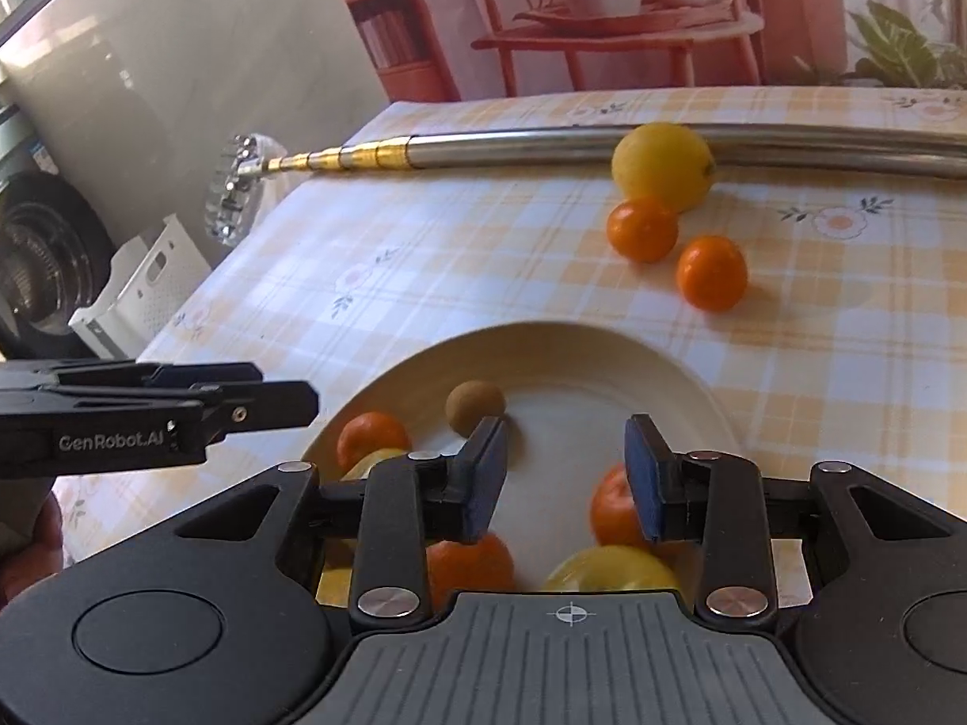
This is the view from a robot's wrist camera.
Do you know how wide the orange at (712,274) is? (in centimeters)
3.4 cm
Depth-wise, which is further back, the lemon at (660,159) or the orange at (712,274)?
the lemon
Teleop here, how wide is the lemon at (660,159) so I can set the jaws? (in centimeters)
5.9 cm
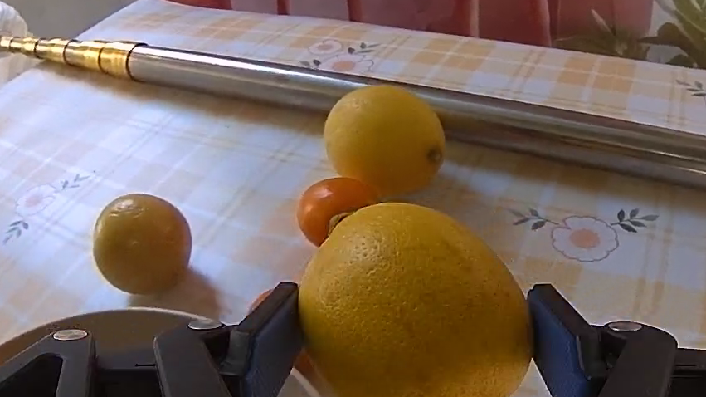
Do you know how wide the small lemon at (382,134) is? (in centimeters)
5.9 cm
Depth-wise, which is further back, the small lemon at (382,134) or the big lemon at (414,318)?
the small lemon
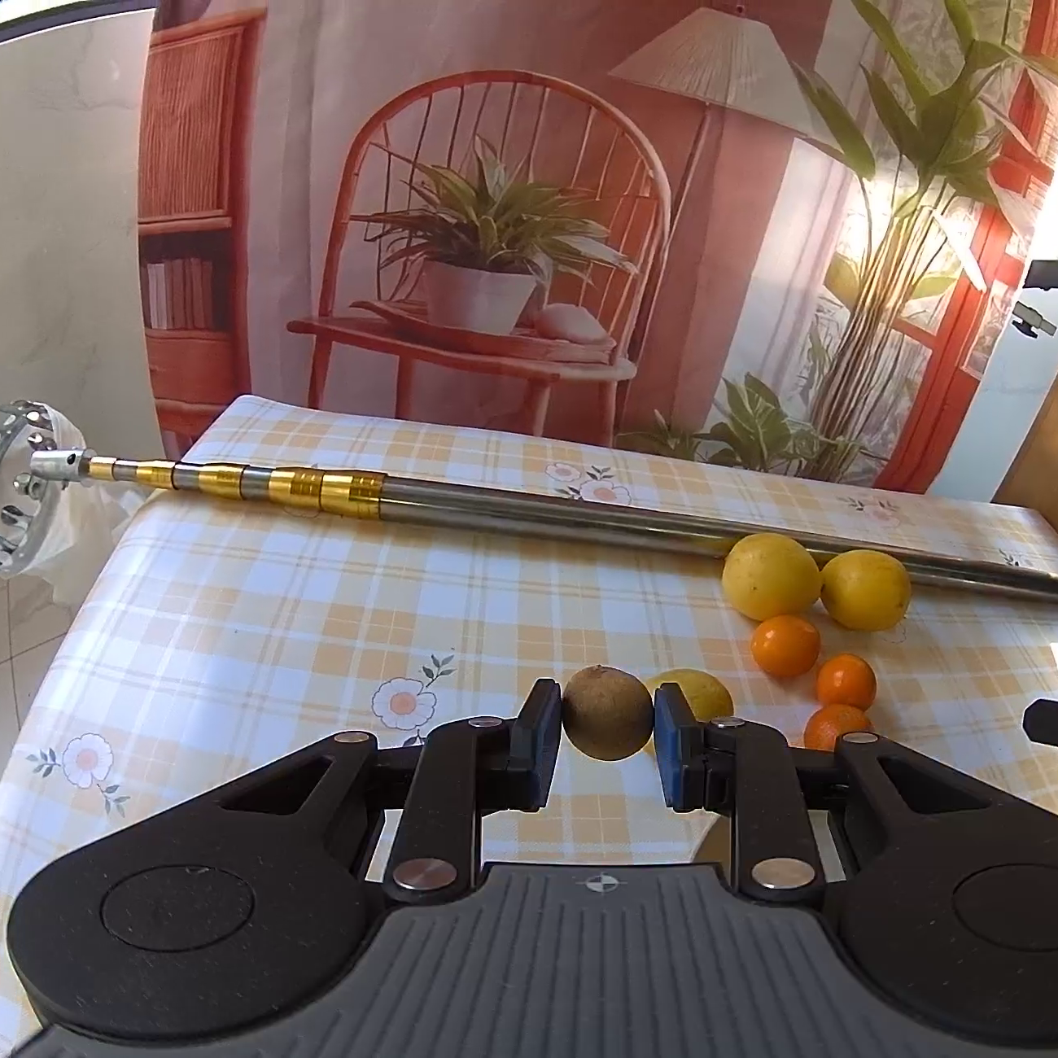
Depth-wise, which is further back, the lemon at (770,574) or the brown kiwi at (607,710)?
the lemon
